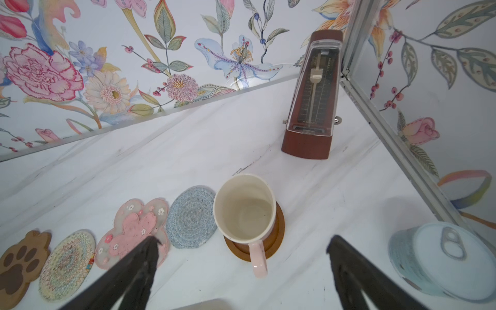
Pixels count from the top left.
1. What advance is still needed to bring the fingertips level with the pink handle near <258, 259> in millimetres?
The pink handle near <258, 259> lies ahead of the gripper tips, along the gripper axis, by 62 millimetres.
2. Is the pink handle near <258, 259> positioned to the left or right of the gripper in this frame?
Relative to the end effector, the pink handle near <258, 259> falls on the right.
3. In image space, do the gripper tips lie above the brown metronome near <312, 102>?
No.
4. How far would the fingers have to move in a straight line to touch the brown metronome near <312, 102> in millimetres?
The brown metronome near <312, 102> lies roughly 239 millimetres from the fingertips.
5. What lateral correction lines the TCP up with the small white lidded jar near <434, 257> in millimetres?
Measured left/right from the fingertips, the small white lidded jar near <434, 257> sits 225 millimetres right.
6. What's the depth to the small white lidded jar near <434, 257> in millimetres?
The camera sees the small white lidded jar near <434, 257> at a depth of 200 millimetres.
